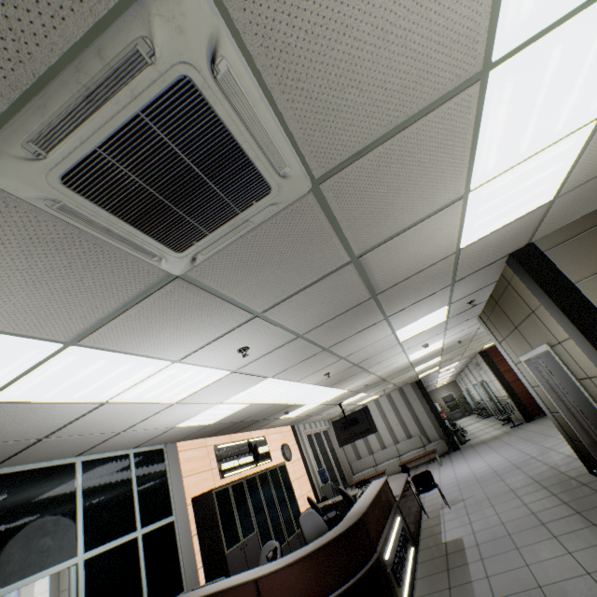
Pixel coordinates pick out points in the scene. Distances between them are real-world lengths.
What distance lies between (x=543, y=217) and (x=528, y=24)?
263 centimetres

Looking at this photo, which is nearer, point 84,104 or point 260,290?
point 84,104

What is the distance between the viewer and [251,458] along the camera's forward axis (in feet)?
26.4

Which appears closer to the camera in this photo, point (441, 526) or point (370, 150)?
point (370, 150)

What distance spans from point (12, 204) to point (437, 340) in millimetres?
7852

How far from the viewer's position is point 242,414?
250 inches

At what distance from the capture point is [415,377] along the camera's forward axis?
1316cm

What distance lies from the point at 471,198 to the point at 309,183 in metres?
1.57

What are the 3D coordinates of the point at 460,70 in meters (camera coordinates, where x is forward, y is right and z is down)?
(1.42, 0.77, -1.09)

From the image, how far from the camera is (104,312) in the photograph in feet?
6.43

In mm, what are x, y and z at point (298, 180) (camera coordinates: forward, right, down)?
(1567, -2, -620)

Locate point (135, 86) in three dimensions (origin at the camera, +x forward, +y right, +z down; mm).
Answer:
(981, -535, -697)

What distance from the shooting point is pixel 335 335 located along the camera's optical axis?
4.11 metres

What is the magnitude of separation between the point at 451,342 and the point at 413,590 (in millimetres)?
5830

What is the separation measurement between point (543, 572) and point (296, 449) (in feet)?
27.0

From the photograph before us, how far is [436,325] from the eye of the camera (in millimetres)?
5895

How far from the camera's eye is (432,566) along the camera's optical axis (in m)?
4.57

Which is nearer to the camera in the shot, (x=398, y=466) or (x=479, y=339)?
(x=479, y=339)

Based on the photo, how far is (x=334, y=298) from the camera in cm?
307

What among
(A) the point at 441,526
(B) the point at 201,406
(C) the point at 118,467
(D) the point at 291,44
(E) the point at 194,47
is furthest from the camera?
(A) the point at 441,526

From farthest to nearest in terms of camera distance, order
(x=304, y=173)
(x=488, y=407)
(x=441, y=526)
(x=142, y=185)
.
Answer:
1. (x=488, y=407)
2. (x=441, y=526)
3. (x=304, y=173)
4. (x=142, y=185)

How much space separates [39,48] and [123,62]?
0.22 meters

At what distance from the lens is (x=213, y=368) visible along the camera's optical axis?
353cm
